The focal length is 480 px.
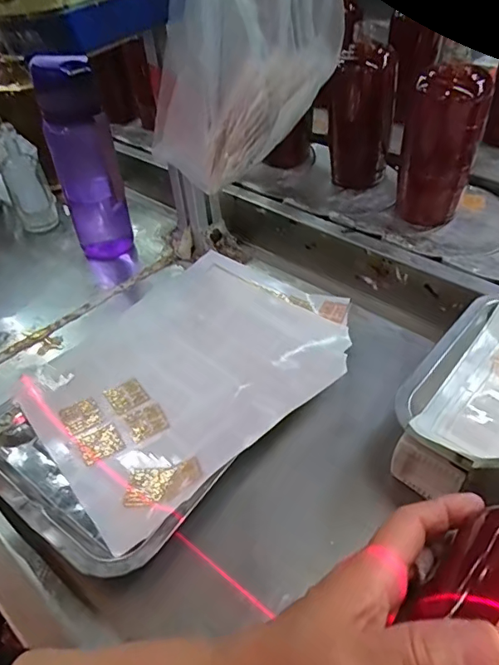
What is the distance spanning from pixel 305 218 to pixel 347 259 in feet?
0.250

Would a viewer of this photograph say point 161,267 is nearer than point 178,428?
No

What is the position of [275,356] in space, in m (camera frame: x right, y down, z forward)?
(0.025, 0.023, 0.457)

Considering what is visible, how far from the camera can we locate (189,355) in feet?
1.567

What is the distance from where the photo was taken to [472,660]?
6.69 inches

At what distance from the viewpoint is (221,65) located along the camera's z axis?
37.8cm

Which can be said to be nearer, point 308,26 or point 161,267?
point 308,26

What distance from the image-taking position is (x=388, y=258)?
525mm

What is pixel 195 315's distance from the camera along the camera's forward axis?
0.513 m

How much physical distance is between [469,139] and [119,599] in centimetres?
55.0

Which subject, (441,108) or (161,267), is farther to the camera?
(161,267)

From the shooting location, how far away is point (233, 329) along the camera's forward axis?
49.8 centimetres

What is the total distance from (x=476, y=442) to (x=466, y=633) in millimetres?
177

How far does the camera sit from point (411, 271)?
1.702ft

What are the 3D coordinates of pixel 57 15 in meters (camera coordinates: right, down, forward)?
(-0.135, -0.224, 0.337)

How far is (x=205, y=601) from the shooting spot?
317 mm

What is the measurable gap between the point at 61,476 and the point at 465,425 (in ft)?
1.023

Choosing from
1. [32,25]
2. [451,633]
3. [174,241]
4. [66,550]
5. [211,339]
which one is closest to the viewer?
[451,633]

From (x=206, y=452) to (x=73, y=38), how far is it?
329 millimetres

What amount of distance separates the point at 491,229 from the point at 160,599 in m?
0.533

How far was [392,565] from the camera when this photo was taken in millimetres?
215

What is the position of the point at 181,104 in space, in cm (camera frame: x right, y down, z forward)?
(-5.7, -19.0, 39.8)

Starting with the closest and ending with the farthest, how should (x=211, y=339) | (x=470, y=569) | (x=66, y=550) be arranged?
(x=470, y=569) < (x=66, y=550) < (x=211, y=339)
